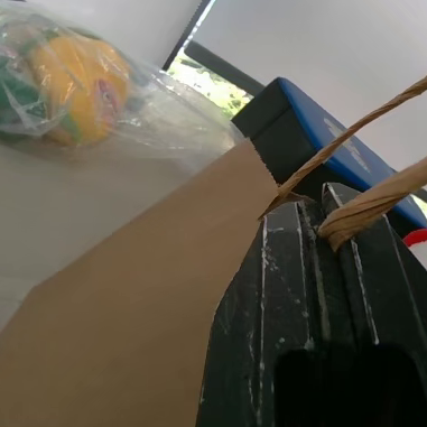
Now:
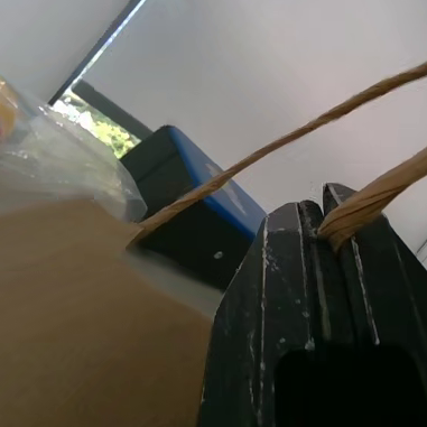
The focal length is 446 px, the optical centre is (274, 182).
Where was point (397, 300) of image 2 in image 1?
on the gripper
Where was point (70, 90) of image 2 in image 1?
[182, 52]
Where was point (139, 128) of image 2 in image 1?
[253, 84]
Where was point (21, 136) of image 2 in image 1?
[134, 104]
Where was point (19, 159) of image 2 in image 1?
[133, 127]
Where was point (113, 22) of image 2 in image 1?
out of view
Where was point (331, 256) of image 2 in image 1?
on the gripper
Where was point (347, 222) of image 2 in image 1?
on the gripper
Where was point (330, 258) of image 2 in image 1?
on the gripper
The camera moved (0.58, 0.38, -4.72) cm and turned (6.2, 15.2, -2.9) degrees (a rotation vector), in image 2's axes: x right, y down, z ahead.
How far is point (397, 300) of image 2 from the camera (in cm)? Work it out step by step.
Same point in image 1: it moves with the camera, so can't triangulate
Estimated depth: about 6.0 cm
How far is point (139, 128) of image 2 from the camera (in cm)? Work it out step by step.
Same point in image 1: (253, 84)
Lens distortion: small
Without the rotation = (253, 84) rotated by (-6.2, -15.2, 2.9) degrees = (136, 126)
Shift in x = 136 - 139 = -3 px, too small to triangulate
Estimated depth: about 87.1 cm
